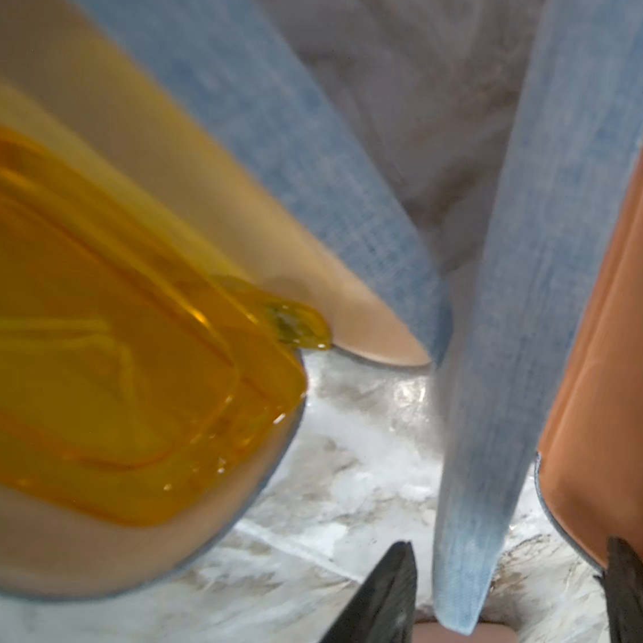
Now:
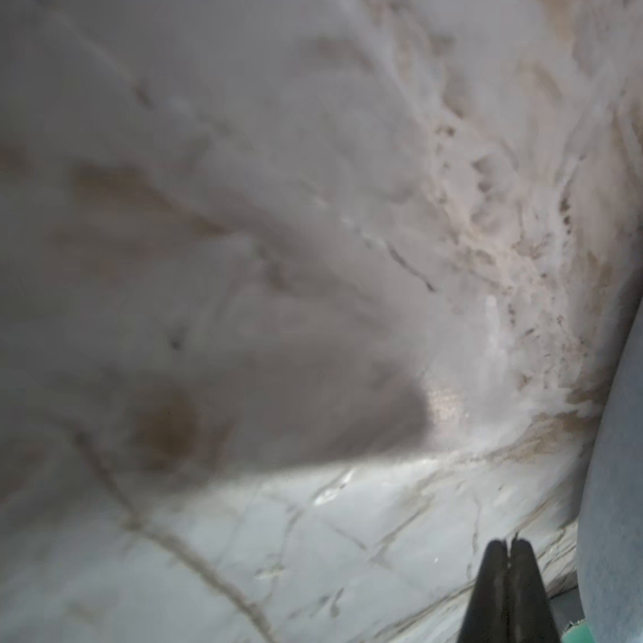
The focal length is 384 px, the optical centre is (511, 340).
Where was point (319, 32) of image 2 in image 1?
out of view
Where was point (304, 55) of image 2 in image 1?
out of view
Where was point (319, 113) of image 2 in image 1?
out of view
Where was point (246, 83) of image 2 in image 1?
out of view
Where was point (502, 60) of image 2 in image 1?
out of view
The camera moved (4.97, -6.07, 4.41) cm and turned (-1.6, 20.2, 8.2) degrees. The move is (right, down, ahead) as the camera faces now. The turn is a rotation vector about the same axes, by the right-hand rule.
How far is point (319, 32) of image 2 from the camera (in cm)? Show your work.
In image 1: out of view, so can't triangulate
Estimated depth ≈ 4.9 cm
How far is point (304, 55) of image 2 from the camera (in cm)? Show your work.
In image 1: out of view, so can't triangulate
Estimated depth ≈ 5.0 cm
